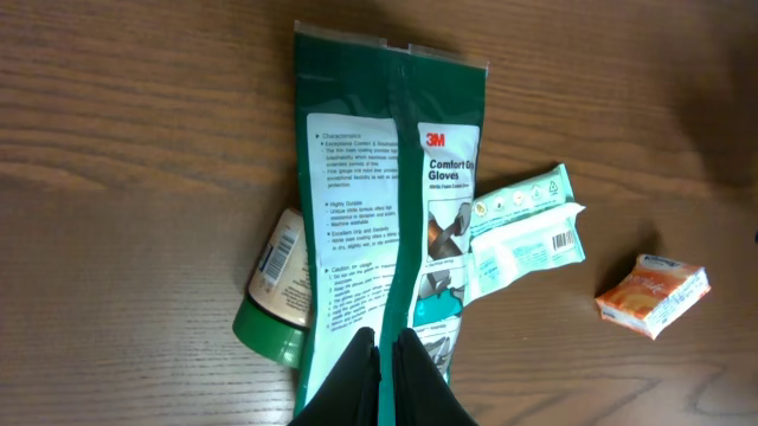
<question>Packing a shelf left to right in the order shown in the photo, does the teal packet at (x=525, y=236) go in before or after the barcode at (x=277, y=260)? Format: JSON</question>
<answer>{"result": "after"}</answer>
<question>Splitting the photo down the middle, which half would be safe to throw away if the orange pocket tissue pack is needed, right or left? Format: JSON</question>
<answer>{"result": "left"}</answer>
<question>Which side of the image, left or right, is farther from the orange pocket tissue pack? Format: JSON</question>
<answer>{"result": "left"}</answer>
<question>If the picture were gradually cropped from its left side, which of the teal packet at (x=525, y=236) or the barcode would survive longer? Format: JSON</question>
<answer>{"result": "the teal packet"}</answer>
